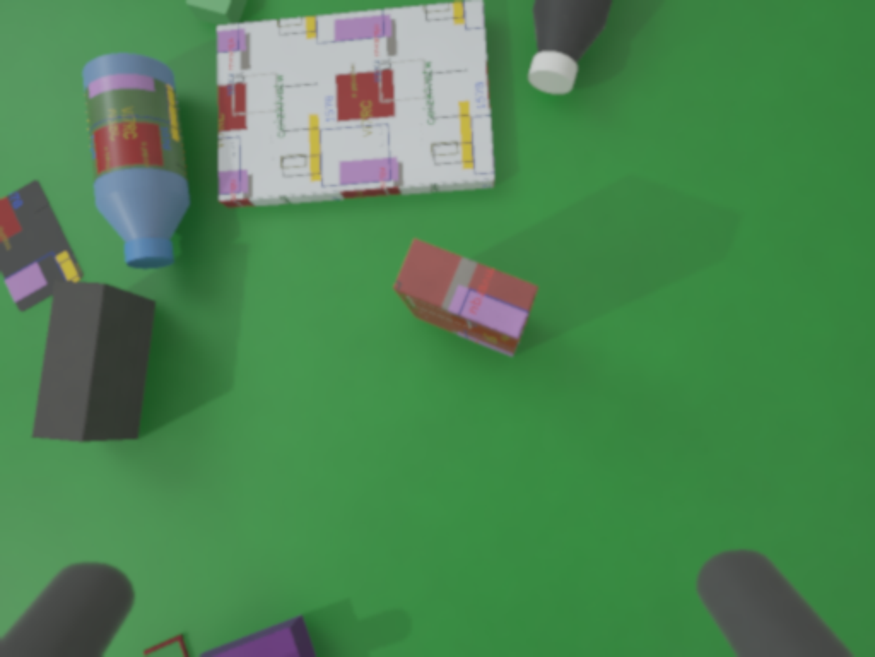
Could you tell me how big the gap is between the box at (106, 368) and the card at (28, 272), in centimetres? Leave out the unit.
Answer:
2.8
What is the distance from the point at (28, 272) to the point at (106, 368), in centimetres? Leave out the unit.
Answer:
13.0
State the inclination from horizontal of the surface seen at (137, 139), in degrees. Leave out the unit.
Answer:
26
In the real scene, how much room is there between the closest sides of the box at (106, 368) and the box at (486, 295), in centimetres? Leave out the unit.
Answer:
18.7
